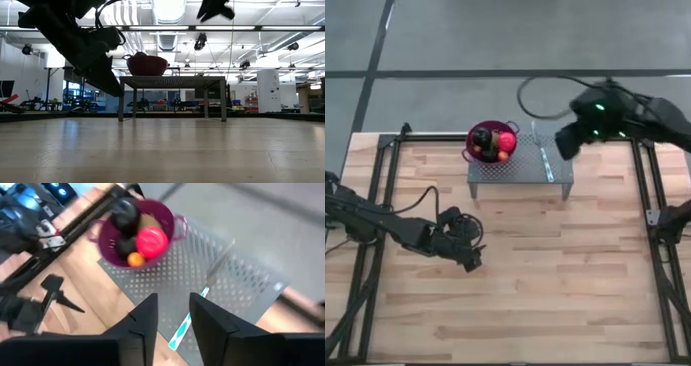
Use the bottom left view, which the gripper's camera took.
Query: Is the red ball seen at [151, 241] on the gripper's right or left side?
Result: left
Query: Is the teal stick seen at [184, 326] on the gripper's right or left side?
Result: right
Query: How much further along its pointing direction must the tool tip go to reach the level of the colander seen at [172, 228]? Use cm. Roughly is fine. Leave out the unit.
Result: 21
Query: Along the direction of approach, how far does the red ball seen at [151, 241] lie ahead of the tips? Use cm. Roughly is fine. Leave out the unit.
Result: 18
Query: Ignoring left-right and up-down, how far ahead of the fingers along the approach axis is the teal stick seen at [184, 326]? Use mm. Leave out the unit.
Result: 142
